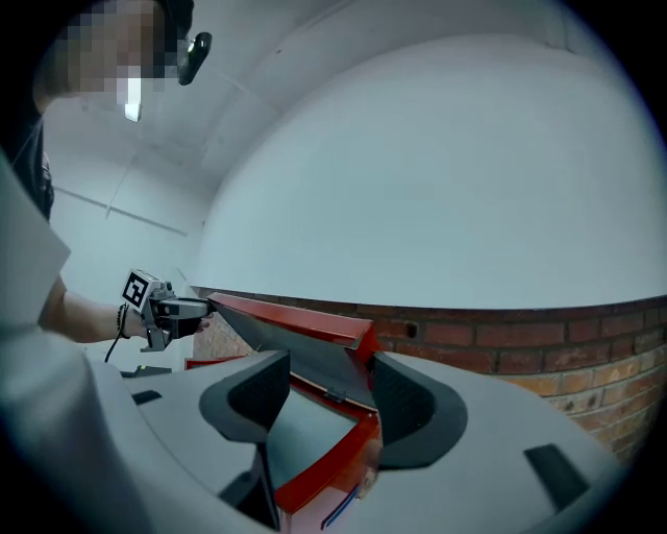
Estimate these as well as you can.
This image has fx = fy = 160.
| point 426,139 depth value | 11.1 in |
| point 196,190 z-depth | 72.6 in |
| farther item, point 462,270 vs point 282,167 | Point 282,167 |
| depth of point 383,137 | 14.2 in |
